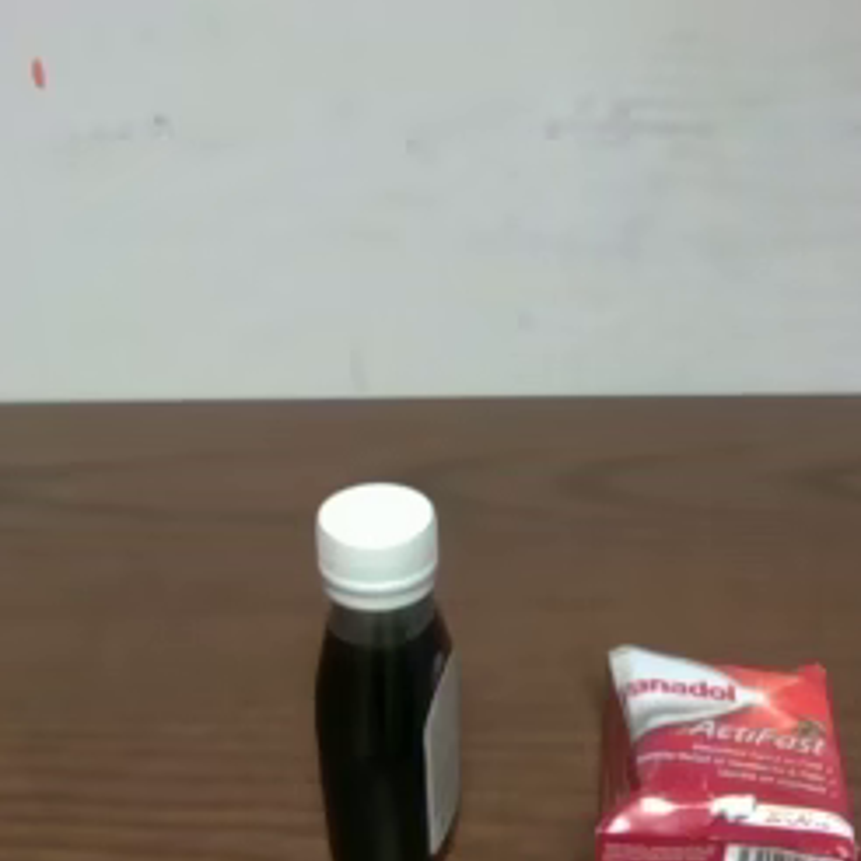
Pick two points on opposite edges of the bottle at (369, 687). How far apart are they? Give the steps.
Physical size ≈ 3.7 cm
Opposite edges: (316, 687), (456, 687)
Size in the image = 456 − 316 = 140 px
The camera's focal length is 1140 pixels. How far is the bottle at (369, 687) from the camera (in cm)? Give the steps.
Distance from the camera = focal length × physical size ÷ size in the image = 1140 × 3.7 ÷ 140 = 30.1 cm
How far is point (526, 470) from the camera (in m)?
0.550
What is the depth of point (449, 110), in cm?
53.9
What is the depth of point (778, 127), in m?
0.548
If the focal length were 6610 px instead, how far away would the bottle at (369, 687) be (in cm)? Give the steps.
Distance from the camera = focal length × physical size ÷ size in the image = 6610 × 3.7 ÷ 140 = 174.7 cm
